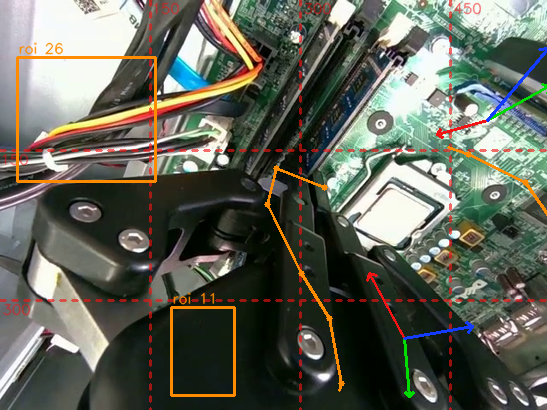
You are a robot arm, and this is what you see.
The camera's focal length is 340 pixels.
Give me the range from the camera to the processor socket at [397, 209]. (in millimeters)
Depth: 180 millimeters.
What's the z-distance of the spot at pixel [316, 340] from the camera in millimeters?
67 millimeters or so.
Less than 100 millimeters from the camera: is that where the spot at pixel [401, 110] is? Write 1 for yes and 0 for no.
0
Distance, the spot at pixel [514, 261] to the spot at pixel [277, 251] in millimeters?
Just about 182 millimeters.
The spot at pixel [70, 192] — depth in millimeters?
It's about 77 millimeters away.
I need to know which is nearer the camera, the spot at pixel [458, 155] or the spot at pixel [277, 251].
The nearer one is the spot at pixel [277, 251].
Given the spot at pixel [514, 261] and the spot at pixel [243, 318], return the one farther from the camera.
The farther one is the spot at pixel [514, 261].
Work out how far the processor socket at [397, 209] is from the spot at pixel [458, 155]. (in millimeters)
Looks like 39 millimeters.
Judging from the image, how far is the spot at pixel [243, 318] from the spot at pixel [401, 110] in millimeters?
They're about 125 millimeters apart.
